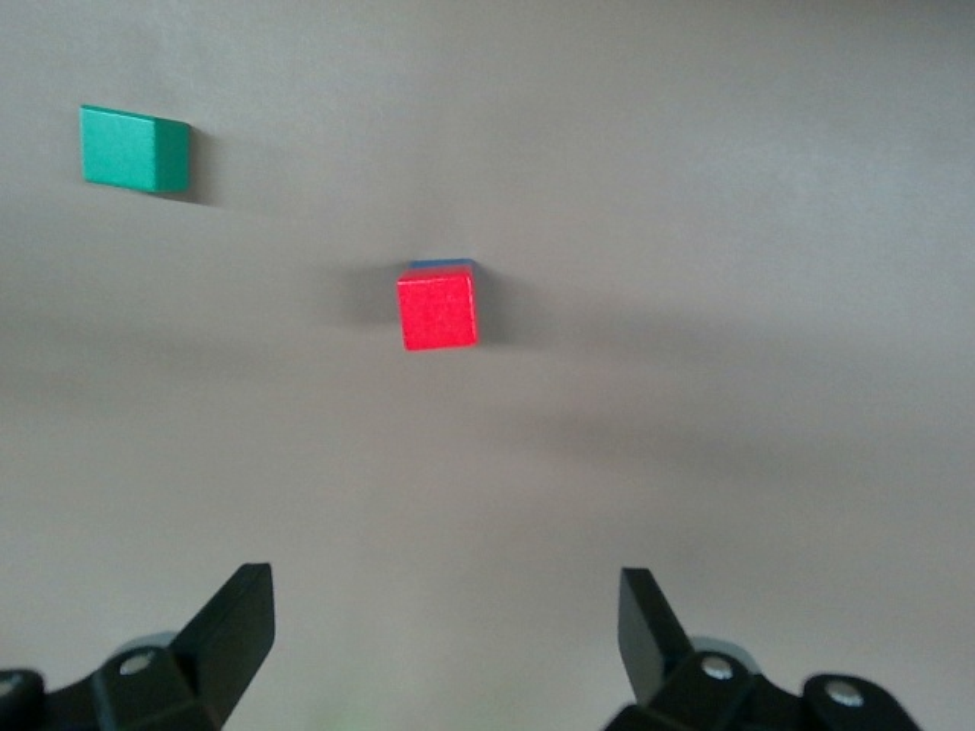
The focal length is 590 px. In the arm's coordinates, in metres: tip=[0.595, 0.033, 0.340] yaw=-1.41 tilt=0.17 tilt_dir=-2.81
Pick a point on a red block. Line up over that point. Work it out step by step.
Red block: pixel (439, 311)
Where the gripper would land: (462, 326)
Offset right in the image ≈ -0.014 m
Offset up in the image ≈ 0.030 m
Image right, in the arm's axes = (cos(yaw), sin(yaw)) = (cos(-1.41), sin(-1.41)) = (0.160, -0.987)
Image up, in the arm's axes = (-sin(yaw), cos(yaw)) = (0.987, 0.160)
Move = offset right × image right + offset up × image up = -0.014 × (0.160, -0.987) + 0.030 × (0.987, 0.160) = (0.027, 0.019) m
Target = tip + move = (0.595, 0.033) + (0.027, 0.019) = (0.622, 0.052) m
Distance to move = √(0.027² + 0.019²) = 0.033 m
Already lined up (within 0.02 m)? 0.033 ≥ 0.02, so no
